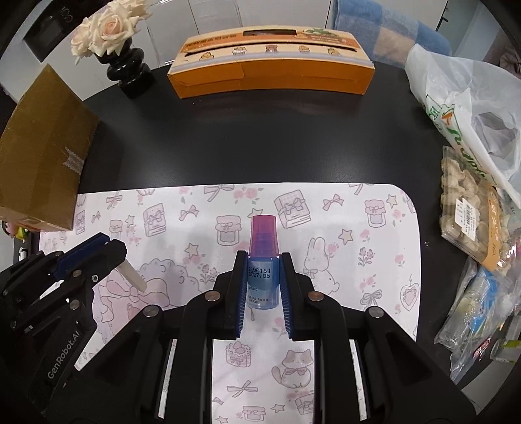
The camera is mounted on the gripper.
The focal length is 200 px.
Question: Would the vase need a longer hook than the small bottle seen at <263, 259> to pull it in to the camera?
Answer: Yes

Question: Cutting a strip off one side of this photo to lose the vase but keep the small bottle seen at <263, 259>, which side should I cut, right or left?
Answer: Left

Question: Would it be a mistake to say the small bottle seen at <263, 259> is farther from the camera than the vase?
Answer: Yes

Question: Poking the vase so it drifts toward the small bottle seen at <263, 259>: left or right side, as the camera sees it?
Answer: Left

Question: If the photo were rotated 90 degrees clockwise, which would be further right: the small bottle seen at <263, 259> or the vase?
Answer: The vase

